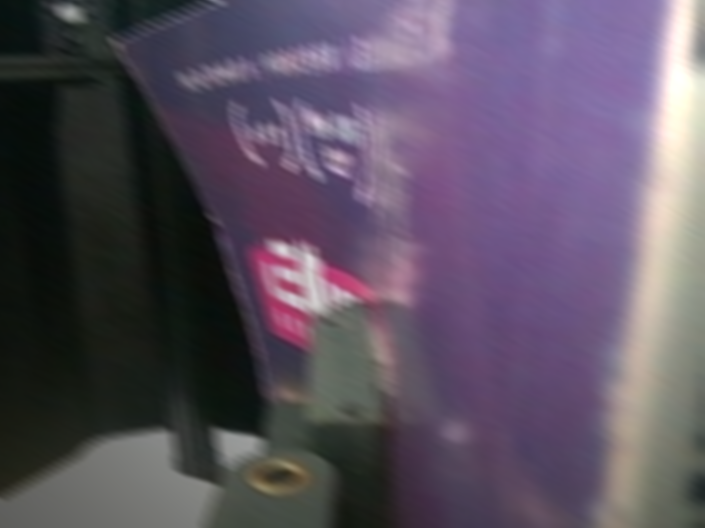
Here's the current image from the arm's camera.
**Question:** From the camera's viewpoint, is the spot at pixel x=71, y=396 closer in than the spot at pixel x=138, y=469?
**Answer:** No

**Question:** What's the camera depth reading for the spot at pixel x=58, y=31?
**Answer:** 145 centimetres

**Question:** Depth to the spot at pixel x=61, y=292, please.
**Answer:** 153 centimetres

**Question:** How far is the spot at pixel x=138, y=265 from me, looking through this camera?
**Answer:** 165 centimetres

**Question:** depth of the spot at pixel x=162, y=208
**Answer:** 158 centimetres

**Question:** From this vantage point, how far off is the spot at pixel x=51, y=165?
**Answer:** 150 centimetres

